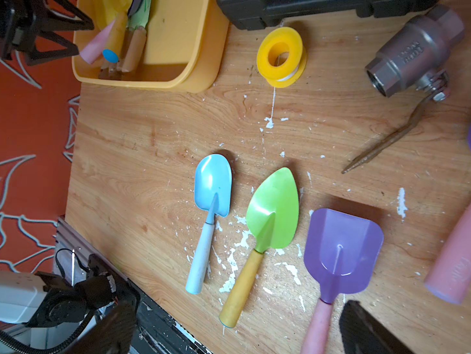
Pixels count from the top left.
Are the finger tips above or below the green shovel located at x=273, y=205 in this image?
The finger tips appear below the green shovel located at x=273, y=205 in the image.

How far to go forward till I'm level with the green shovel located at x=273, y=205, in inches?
It's 7.5 inches.

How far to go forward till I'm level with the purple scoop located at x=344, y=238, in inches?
It's 5.2 inches.

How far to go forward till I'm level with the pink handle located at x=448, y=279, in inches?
It's 2.7 inches.

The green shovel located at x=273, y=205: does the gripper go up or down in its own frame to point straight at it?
To aim directly at the green shovel located at x=273, y=205, the end effector must shift, in its own frame, down.

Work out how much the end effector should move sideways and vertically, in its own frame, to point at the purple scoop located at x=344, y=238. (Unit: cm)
It's 11.7 centimetres right and 6.4 centimetres down in the gripper's frame.

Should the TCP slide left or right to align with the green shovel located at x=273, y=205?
Right.

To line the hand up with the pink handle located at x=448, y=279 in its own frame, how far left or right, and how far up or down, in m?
The in-plane displacement from the gripper axis to the pink handle located at x=448, y=279 amounts to 0.172 metres right and 0.054 metres down.

